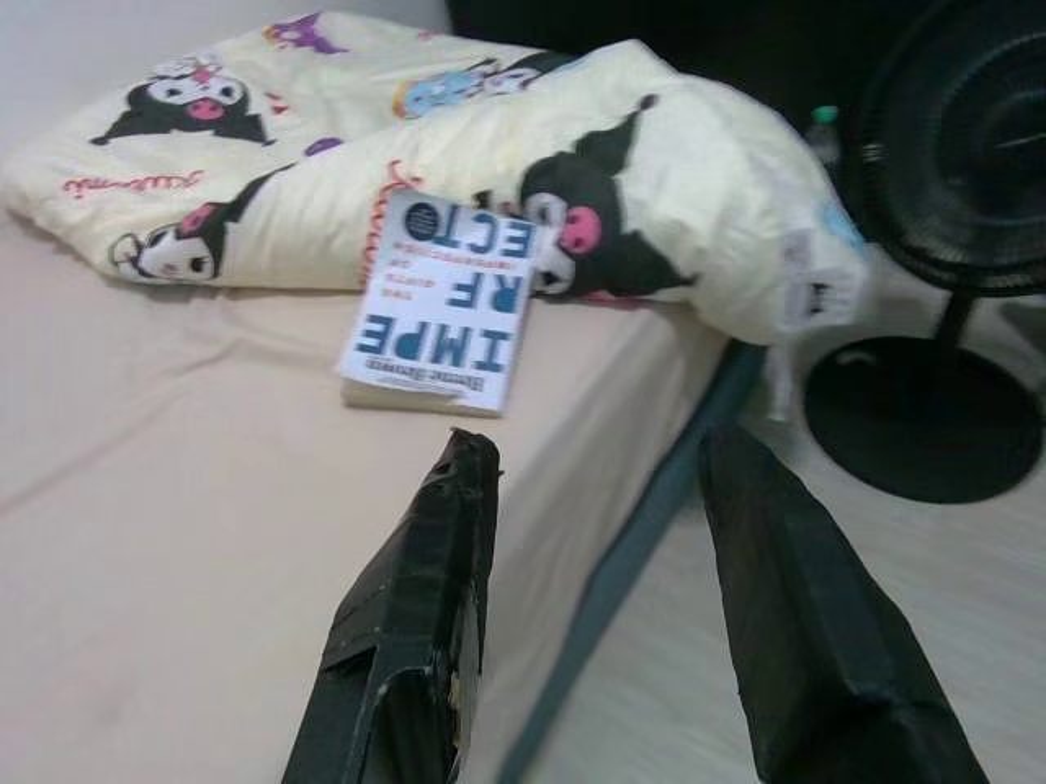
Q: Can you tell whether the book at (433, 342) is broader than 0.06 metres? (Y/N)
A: Y
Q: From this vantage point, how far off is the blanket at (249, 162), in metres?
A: 0.829
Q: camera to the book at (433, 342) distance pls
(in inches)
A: 22.9
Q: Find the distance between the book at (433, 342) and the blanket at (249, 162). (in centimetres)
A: 43.7
